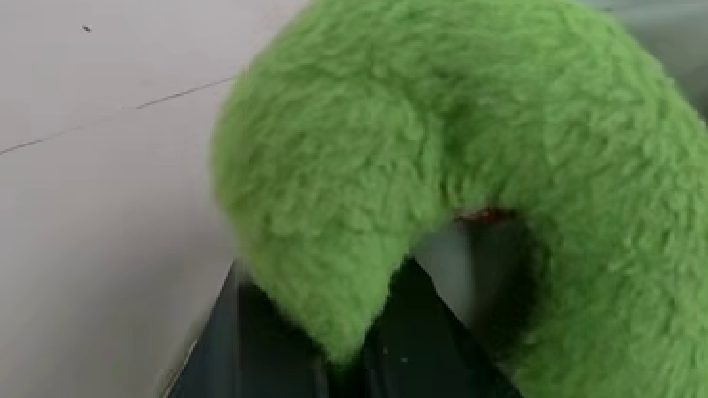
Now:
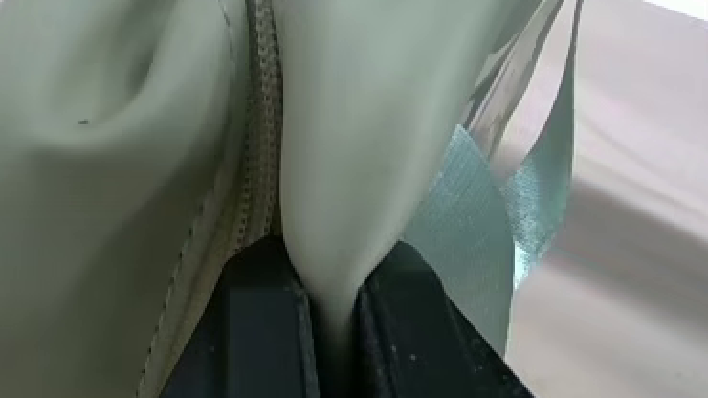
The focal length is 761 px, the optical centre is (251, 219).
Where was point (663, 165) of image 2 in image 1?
out of view
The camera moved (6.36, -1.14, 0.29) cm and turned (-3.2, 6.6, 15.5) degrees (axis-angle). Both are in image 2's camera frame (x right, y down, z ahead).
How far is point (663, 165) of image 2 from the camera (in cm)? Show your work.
In image 1: out of view, so can't triangulate
Depth by eye: about 41.6 cm
